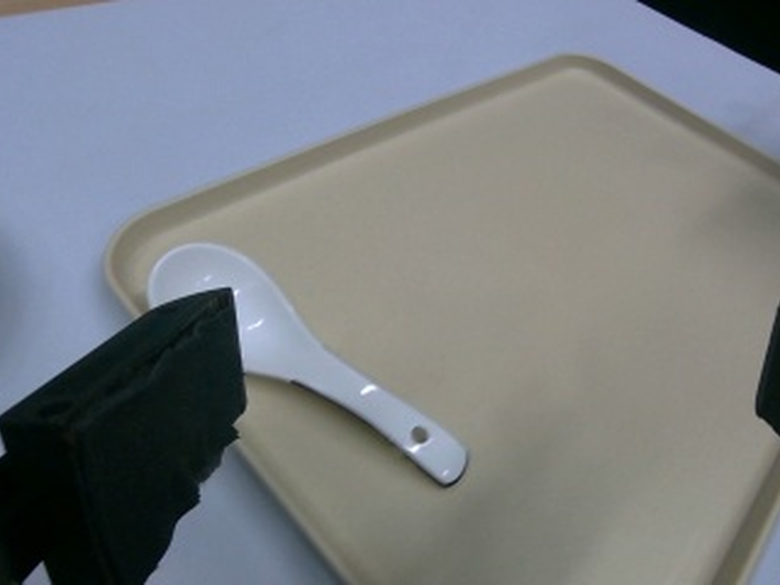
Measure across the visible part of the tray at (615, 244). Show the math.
Physical span ≈ 27.3 cm
Opposite edges: (229, 181), (776, 495)
Span in the image = √((776 − 229)² + (495 − 181)²) = 631 px
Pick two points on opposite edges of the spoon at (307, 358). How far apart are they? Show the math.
Physical span ≈ 13.9 cm
Opposite edges: (163, 257), (465, 468)
Span in the image = √((465 − 163)² + (468 − 257)²) = 368 px
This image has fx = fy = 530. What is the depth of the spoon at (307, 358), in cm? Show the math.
Depth = focal length × physical span / span in the image = 530 × 13.9 / 368 = 20.0 cm
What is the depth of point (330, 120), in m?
0.320
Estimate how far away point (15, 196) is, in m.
0.238
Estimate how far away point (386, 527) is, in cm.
17.5
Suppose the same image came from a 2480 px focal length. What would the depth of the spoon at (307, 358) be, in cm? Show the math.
Depth = focal length × physical span / span in the image = 2480 × 13.9 / 368 = 93.7 cm
